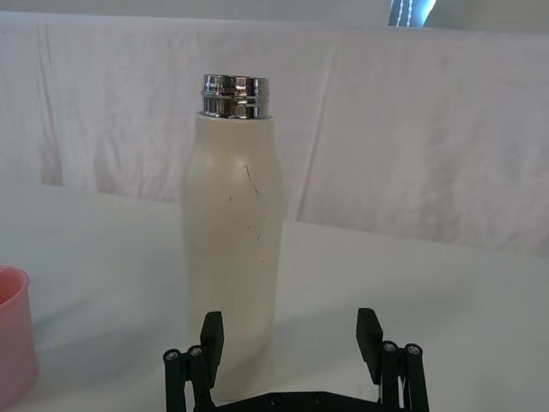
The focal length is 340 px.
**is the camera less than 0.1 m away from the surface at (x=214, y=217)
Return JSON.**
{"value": false}

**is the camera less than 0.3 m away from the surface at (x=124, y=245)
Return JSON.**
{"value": false}

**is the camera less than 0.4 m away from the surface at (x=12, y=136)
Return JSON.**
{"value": false}

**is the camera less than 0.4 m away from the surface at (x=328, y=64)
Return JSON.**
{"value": false}

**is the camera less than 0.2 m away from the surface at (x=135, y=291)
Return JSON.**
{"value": false}

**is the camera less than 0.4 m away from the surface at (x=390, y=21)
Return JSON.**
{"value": false}

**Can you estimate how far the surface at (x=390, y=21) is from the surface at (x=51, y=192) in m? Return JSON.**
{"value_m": 0.738}

